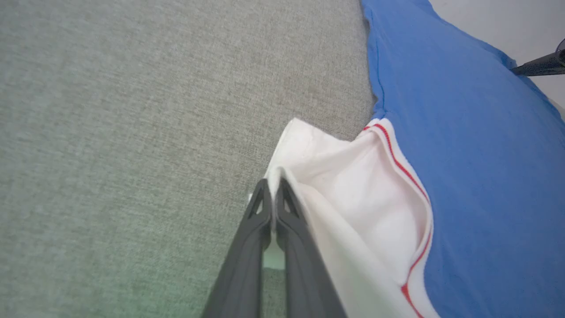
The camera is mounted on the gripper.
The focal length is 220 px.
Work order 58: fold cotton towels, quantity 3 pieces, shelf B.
- Between the point at x=363, y=207 and the point at x=216, y=263, which is further from where the shot was taken? Answer in a sentence.
- Checking the point at x=216, y=263 against the point at x=363, y=207, the farther from the camera turns out to be the point at x=363, y=207.
- Between the point seen at x=367, y=190 and the point at x=363, y=207, how far is it? Answer in a sentence.
- Between the point at x=363, y=207 and the point seen at x=367, y=190, the distance is 1.0 cm.
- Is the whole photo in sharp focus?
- No, the gripper tips in the foreground are blurry and the picture looks a little hazy.
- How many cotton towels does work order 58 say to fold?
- Work order 58 says to fold 3 pieces.
- What's the camera's distance to the point seen at x=367, y=190? Answer in a sentence.
- In camera coordinates, the point seen at x=367, y=190 has a depth of 11.8 cm.
- Report the depth value at the point at x=194, y=216. Answer in a sentence.
- Looking through the camera, the point at x=194, y=216 is about 9.6 cm away.
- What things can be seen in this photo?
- White cloth with red trim, blue cloth, grey textured surface, dark gripper fingers, dark pointed object
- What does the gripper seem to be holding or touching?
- White cloth
